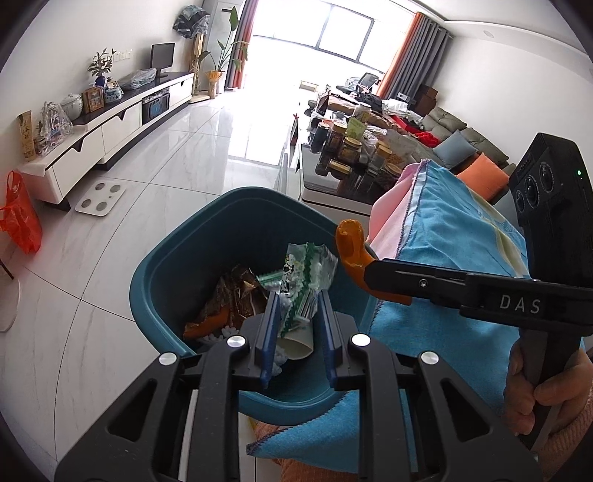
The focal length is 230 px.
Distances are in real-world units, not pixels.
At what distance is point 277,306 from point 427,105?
3.86m

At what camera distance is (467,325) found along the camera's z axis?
144 millimetres

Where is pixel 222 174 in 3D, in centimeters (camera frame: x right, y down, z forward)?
(-49.9, -42.4, 139.2)

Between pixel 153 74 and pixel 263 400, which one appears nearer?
pixel 263 400

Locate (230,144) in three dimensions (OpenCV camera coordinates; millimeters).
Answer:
(-559, -781, 1707)

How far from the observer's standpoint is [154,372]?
0.05m

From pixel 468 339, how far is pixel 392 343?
0.09 metres

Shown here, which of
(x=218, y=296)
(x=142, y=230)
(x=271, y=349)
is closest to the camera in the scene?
(x=271, y=349)

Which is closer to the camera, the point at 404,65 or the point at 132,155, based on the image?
the point at 132,155

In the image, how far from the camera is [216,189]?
1276mm

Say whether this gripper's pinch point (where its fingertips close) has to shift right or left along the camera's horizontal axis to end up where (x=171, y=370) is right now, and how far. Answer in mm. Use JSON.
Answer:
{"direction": "left", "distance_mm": 39}

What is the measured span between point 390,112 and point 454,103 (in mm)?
1094

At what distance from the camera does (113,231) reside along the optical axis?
852mm

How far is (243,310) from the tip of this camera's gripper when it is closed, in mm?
136

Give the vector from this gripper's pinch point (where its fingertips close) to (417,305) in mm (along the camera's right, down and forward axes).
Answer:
(87, 13, 15)

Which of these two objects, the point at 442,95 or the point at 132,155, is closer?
the point at 132,155

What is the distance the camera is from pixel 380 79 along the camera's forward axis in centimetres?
325.2

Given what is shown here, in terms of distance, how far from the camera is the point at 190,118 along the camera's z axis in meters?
1.90

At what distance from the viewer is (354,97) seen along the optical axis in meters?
2.62

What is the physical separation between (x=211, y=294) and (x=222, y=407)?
0.23 m

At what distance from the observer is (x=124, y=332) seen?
0.60 m

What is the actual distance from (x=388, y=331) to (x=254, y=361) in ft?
0.31

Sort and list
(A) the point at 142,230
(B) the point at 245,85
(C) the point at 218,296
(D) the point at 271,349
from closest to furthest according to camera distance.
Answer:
(D) the point at 271,349 → (C) the point at 218,296 → (A) the point at 142,230 → (B) the point at 245,85

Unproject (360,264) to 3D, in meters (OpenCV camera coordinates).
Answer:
(0.035, 0.014, 0.126)

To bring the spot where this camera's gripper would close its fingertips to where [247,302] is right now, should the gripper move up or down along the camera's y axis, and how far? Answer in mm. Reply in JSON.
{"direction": "down", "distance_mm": 36}

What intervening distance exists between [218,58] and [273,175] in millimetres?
2243

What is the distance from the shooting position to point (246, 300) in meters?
0.25
